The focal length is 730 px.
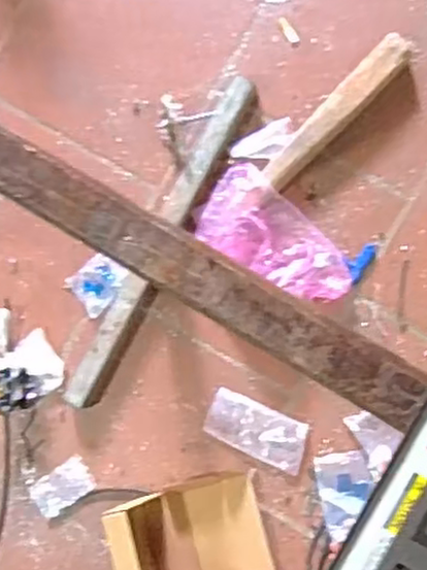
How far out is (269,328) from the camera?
436 mm

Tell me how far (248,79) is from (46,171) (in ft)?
3.006

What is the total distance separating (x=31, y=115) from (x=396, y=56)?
26.27 inches

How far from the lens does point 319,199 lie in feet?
4.229

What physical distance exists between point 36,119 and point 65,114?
52mm

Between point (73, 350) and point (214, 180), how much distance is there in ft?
1.319

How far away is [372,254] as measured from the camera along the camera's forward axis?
1252mm

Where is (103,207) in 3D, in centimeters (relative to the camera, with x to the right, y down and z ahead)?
(-6.6, -4.6, 46.7)

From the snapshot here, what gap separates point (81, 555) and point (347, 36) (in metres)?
1.034

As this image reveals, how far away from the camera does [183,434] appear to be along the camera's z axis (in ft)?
4.228

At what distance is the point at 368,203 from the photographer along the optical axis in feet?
4.135

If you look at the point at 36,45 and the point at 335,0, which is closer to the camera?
the point at 335,0

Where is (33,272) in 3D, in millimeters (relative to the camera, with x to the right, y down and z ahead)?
(-326, -17, 1387)

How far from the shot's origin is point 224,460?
126.2 centimetres

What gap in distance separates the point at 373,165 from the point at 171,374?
0.514m

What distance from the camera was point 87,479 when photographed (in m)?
1.319

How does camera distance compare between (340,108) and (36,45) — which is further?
(36,45)

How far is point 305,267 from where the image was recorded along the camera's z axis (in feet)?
4.052

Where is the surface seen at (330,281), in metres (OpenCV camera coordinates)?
(0.203, -0.003, 1.244)

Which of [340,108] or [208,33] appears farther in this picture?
[208,33]

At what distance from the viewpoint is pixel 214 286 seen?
44.7 cm
